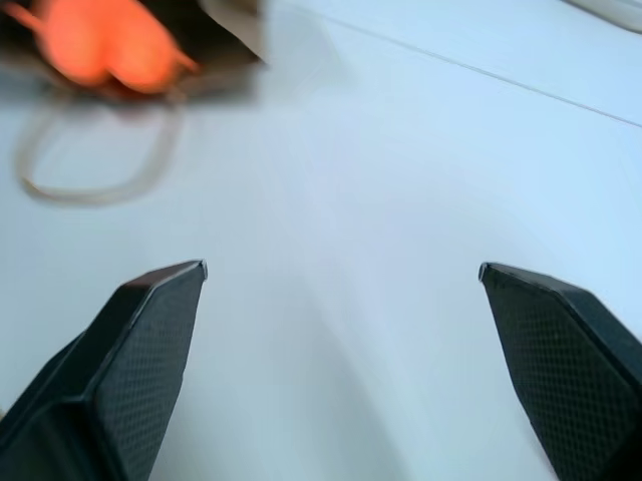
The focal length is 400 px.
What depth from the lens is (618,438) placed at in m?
0.058

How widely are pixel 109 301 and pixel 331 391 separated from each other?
0.105 m

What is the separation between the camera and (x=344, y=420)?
147 millimetres

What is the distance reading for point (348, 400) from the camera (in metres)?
0.152

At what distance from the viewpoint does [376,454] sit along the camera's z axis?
13.9cm

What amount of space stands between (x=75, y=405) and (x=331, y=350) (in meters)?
0.117

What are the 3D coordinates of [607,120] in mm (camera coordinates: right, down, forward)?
(240, -98, 322)

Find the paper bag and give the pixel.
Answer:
(234, 20)

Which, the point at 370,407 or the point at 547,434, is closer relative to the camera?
the point at 547,434

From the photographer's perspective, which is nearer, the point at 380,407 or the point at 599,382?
the point at 599,382

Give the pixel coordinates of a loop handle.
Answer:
[96,166]

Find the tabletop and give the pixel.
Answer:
(401, 181)

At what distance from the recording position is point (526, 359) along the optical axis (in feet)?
0.265

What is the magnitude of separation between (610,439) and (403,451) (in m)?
0.092

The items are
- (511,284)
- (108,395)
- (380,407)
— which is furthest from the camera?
(380,407)

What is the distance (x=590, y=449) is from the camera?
2.46 inches

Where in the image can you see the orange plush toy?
(104, 46)

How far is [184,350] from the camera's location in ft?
0.288

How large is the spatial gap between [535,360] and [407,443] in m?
0.080

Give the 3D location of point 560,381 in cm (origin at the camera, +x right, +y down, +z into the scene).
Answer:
(4.4, 2.5, 7.0)

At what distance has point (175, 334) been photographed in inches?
3.20
